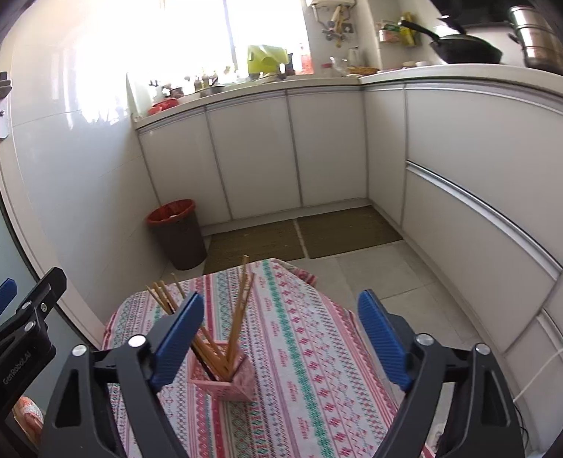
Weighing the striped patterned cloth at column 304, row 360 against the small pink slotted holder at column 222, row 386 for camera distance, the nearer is the small pink slotted holder.
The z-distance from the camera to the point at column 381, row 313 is 85mm.
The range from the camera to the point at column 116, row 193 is 769mm.
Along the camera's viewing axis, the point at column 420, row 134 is 649mm out.
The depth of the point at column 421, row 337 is 65mm.
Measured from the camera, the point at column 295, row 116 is 1028mm away.
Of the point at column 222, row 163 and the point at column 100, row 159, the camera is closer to the point at column 100, row 159.
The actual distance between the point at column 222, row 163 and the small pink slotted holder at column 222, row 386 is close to 1045mm.
